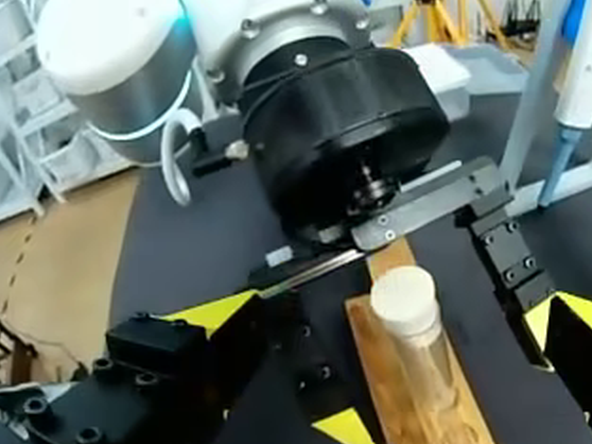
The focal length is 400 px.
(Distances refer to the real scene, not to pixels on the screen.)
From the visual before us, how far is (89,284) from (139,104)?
175.3 centimetres

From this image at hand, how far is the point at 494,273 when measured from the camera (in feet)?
0.557

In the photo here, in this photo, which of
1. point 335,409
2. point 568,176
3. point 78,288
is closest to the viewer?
point 335,409

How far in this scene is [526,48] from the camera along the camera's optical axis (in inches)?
77.18

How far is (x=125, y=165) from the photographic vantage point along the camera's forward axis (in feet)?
6.954

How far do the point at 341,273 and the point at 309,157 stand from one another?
0.309 metres

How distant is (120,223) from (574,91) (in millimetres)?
2052

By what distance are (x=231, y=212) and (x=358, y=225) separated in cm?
37.8

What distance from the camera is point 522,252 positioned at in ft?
0.540

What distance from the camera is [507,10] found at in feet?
6.809

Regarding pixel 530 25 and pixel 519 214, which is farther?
pixel 530 25

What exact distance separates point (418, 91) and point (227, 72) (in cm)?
11.1

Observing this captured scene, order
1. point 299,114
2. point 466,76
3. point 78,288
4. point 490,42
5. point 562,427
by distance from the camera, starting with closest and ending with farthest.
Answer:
point 299,114 < point 562,427 < point 466,76 < point 78,288 < point 490,42

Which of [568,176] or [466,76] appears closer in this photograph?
[568,176]

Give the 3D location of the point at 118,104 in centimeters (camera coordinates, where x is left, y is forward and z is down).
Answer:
(12.3, 24.0, -7.0)

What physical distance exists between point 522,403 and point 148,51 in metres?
0.366

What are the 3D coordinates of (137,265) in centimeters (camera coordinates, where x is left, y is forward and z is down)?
(21.9, 51.3, 6.4)

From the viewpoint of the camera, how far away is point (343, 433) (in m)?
0.159

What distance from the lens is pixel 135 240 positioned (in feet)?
1.803

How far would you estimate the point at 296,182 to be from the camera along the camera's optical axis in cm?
12.0

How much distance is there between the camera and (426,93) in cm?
11.6

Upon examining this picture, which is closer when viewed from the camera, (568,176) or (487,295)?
(487,295)

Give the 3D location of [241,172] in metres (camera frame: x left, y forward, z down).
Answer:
(0.081, 0.578, -0.069)
